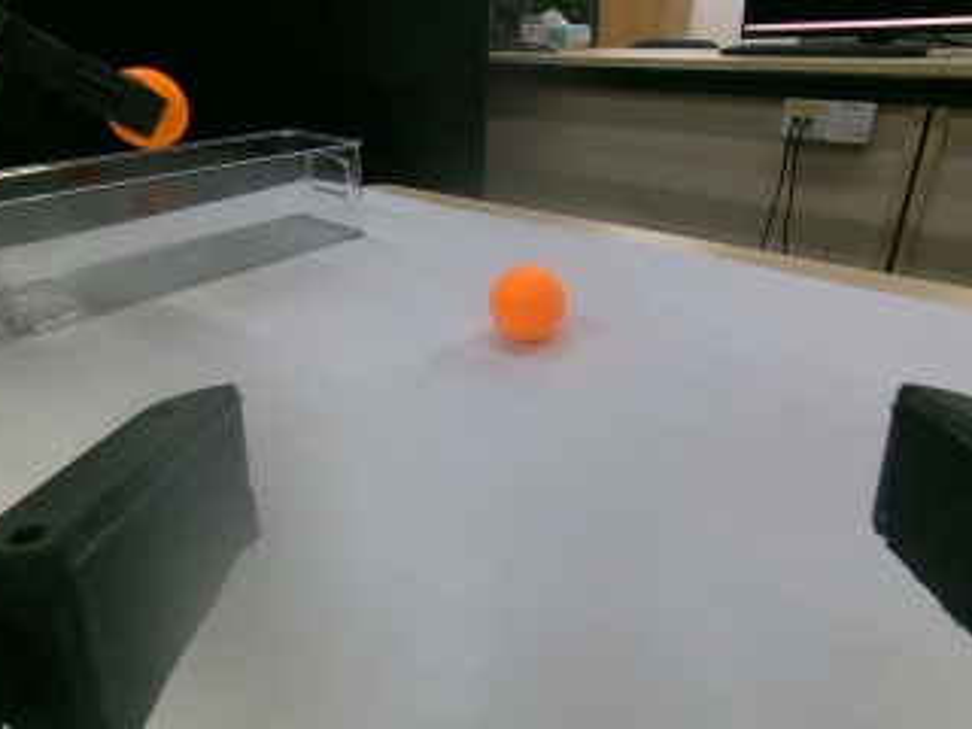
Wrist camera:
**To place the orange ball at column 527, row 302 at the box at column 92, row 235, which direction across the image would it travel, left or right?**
left

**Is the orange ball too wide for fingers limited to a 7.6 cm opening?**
no

